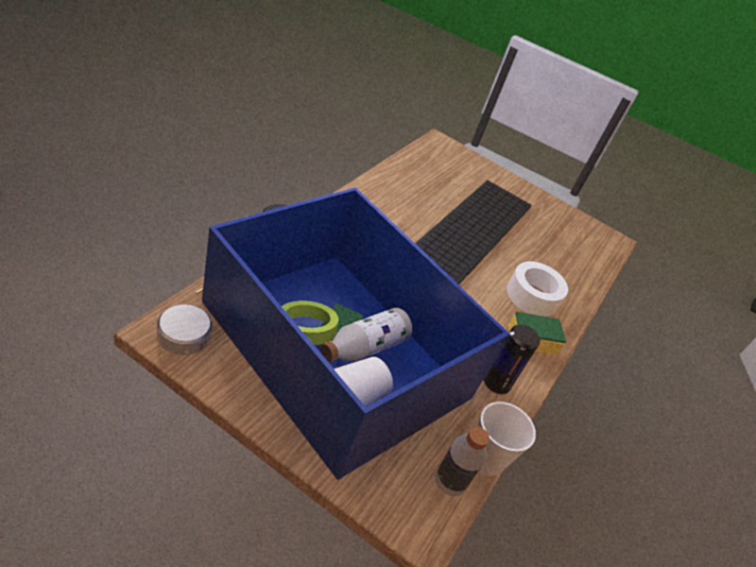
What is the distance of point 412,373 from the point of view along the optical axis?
1.134 metres

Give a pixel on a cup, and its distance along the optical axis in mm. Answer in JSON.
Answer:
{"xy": [506, 433], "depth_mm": 1042}

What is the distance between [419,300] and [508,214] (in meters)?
0.505

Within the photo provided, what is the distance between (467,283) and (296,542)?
0.772m

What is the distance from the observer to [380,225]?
1171 millimetres

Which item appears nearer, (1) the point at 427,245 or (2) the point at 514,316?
(2) the point at 514,316

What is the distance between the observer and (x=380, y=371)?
3.329 ft

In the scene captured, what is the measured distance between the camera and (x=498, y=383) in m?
1.133

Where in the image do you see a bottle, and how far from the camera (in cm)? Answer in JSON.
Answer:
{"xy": [462, 462], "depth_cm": 92.7}

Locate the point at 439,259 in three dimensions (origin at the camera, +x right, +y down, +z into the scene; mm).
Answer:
(130, -50, 1367)

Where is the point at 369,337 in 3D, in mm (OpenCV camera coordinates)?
(-13, 88, 1060)

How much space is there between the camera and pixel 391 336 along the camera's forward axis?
1.091 metres

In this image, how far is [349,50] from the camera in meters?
3.688

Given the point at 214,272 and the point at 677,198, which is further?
the point at 677,198

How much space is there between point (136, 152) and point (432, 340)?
1817 mm

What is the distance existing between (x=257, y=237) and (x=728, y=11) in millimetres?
3498

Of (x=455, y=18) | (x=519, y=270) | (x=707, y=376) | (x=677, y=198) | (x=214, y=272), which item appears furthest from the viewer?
(x=455, y=18)

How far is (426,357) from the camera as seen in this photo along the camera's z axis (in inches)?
46.08

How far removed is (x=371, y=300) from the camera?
1242mm
